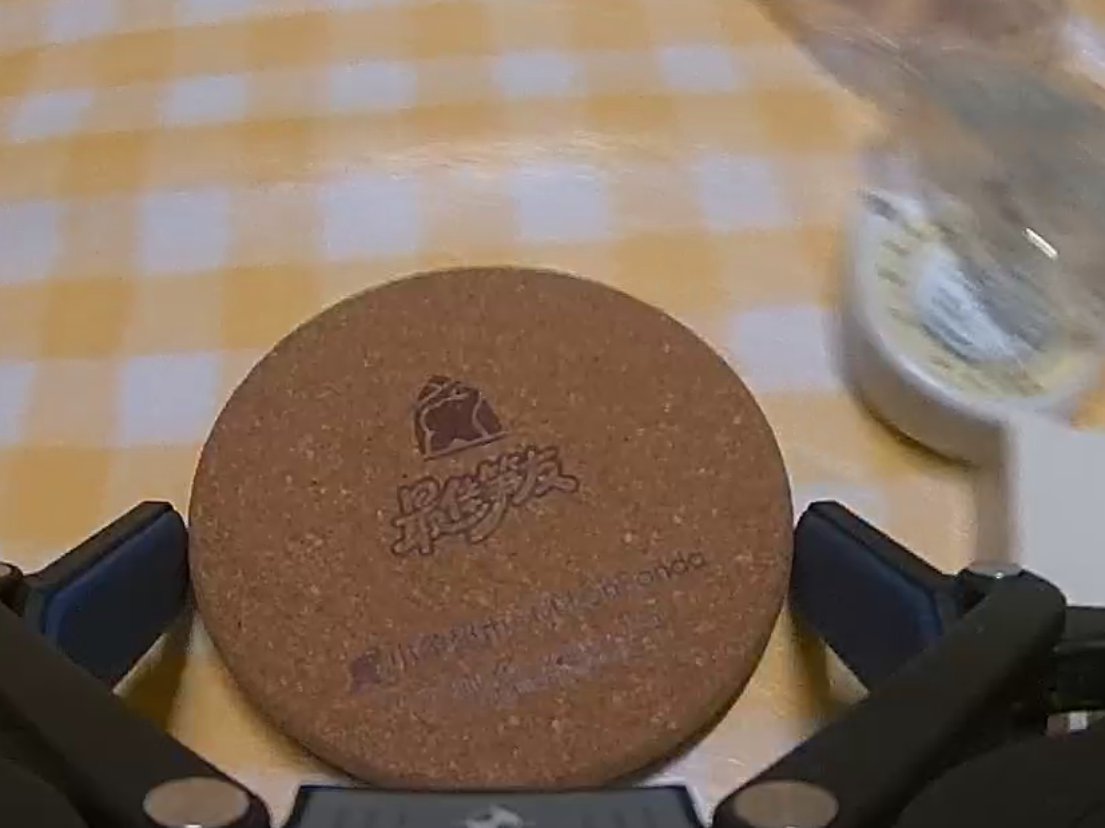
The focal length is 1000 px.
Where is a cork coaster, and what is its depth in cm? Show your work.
Position in the image: (491, 532)
Edge pixels: (190, 530), (791, 524)
Apparent size = √((791 - 190)² + (530 - 524)²) = 601 px
Physical size ≈ 8.6 cm
Depth = focal length × physical size / apparent size = 1000 × 8.6 / 601 = 14.3 cm
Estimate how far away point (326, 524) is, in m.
0.14
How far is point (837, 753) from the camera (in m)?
0.07
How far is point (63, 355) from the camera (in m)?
0.19
